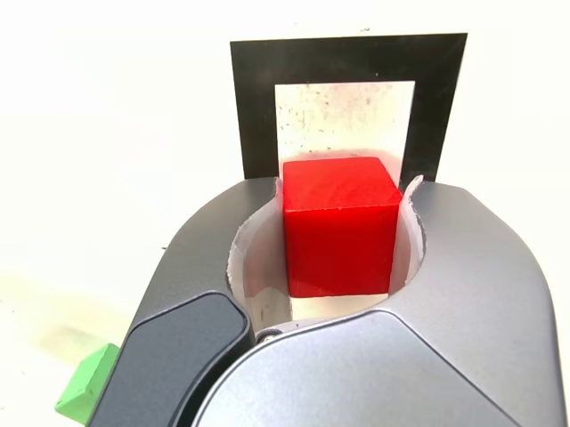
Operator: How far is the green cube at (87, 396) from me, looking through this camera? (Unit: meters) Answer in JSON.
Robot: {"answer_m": 0.233}
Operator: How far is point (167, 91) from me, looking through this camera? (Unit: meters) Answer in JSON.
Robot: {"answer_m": 0.158}
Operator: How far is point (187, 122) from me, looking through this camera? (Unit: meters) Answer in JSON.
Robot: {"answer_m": 0.165}
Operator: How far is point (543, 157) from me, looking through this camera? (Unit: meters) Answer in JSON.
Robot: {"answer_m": 0.166}
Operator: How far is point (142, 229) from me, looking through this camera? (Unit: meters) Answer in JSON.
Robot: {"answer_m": 0.202}
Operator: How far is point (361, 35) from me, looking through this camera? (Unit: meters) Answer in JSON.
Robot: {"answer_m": 0.142}
